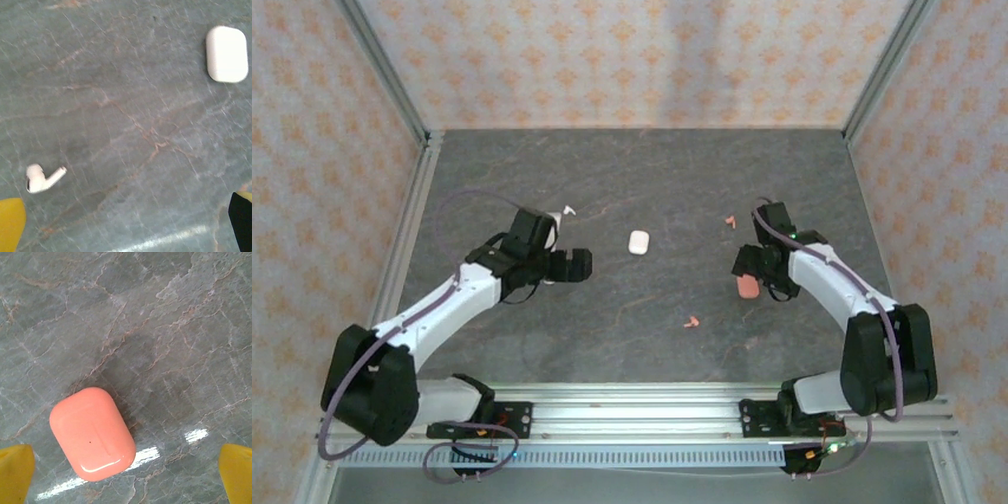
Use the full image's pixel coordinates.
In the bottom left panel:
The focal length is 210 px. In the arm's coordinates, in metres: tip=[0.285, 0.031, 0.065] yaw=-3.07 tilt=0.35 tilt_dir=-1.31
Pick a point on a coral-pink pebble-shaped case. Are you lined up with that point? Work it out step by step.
Coral-pink pebble-shaped case: pixel (93, 433)
Where the gripper would land: (131, 417)
Gap right in the image ≈ -0.023 m
Gap up in the image ≈ -0.004 m
Image right, in the arm's axes = (cos(yaw), sin(yaw)) = (cos(-3.07), sin(-3.07)) = (-0.997, -0.072)
Image up, in the arm's axes = (-sin(yaw), cos(yaw)) = (0.072, -0.997)
Move = gap right × image right + gap up × image up = -0.023 × (-0.997, -0.072) + (-0.004) × (0.072, -0.997) = (0.023, 0.006) m
Target = tip + move = (0.285, 0.031) + (0.023, 0.006) = (0.308, 0.037) m
Distance to move = √(0.023² + 0.006²) = 0.024 m
Lined up (within 0.02 m)? 0.024 ≥ 0.02, so no
